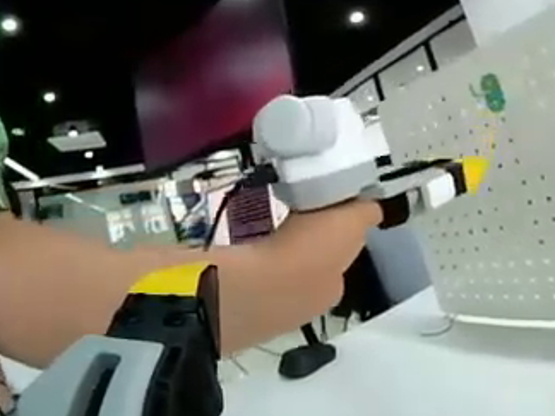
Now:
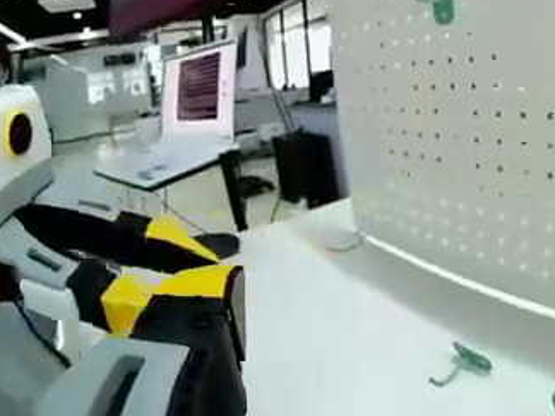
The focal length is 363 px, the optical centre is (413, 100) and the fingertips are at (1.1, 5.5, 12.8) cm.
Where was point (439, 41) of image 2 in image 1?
[496, 127]
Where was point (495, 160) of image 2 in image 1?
[549, 213]
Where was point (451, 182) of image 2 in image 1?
[515, 244]
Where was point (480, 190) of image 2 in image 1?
[541, 243]
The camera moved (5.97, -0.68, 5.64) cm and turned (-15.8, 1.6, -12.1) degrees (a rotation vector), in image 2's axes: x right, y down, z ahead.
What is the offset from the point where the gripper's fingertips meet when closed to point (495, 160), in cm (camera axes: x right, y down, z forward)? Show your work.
Same point in image 1: (549, 213)
Lens distortion: too large to triangulate
Estimated depth ≈ 33.1 cm
Right of the camera ≈ 7.7 cm
Down from the camera ≈ 5.6 cm
From the fingertips = (right, down, depth) - fingertips = (7.7, 5.6, 33.1) - (1.1, 5.5, 12.8) = (6.6, 0.1, 20.3) cm
Would closing now pinch that exact spot? no
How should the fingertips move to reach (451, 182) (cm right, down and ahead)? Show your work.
Same point in image 1: (515, 244)
Lens distortion: too large to triangulate
Estimated depth ≈ 37.5 cm
Right of the camera = (x - centre x) · depth / focal length = (451 - 413) · 37.5 / 363 = 3.9 cm
Down from the camera = (y - centre y) · depth / focal length = (182 - 100) · 37.5 / 363 = 8.5 cm
From the fingertips = (right, down, depth) - fingertips = (3.9, 8.5, 37.5) - (1.1, 5.5, 12.8) = (2.8, 3.0, 24.7) cm
Would closing now pinch that exact spot? no
